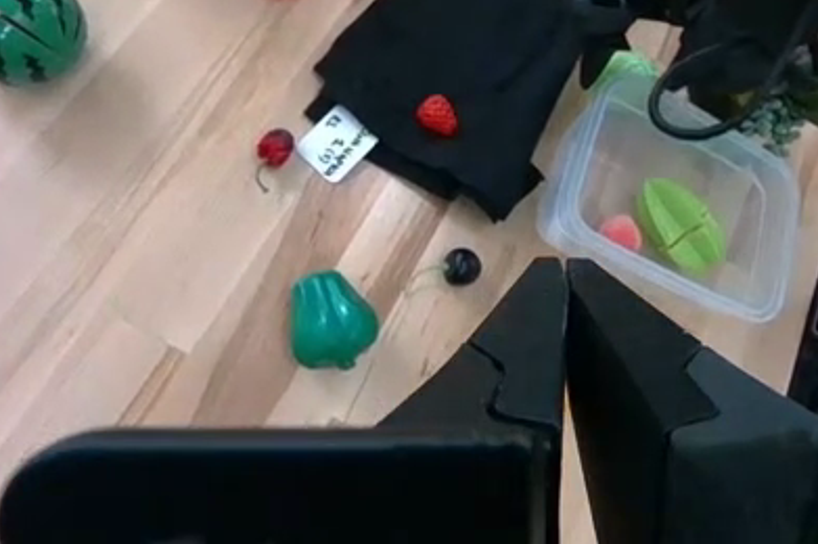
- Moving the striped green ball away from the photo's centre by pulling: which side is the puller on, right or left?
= left
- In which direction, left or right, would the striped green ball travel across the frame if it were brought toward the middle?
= right
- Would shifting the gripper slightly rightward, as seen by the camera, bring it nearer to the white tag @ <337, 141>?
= no
